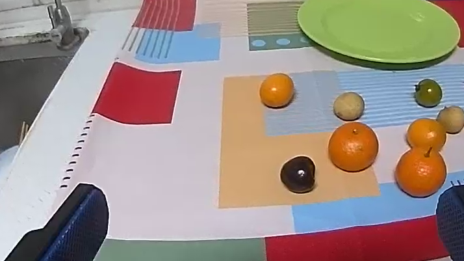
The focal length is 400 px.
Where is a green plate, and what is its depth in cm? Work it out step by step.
Pixel: (368, 24)
Edges: (297, 13), (459, 38)
Size in pixels = sqrt((459 - 297)^2 + (38 - 13)^2) = 164 px
Actual size ≈ 21.9 cm
Depth = focal length * actual size / size in pixels = 400 * 21.9 / 164 = 53.4 cm
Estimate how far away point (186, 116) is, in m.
0.386
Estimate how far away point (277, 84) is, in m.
0.385
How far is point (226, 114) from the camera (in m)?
0.387
